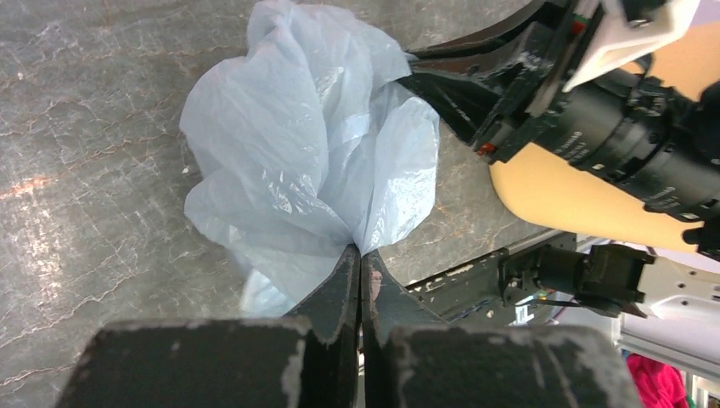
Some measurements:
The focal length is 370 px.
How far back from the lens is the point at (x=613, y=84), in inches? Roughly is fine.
7 in
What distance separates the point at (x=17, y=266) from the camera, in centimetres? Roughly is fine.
23 cm
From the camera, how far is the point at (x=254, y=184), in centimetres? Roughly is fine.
14 cm
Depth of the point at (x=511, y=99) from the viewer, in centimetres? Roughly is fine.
20 cm
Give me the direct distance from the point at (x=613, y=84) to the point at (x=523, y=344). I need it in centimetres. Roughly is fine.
20 cm
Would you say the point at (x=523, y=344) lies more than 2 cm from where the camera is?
yep
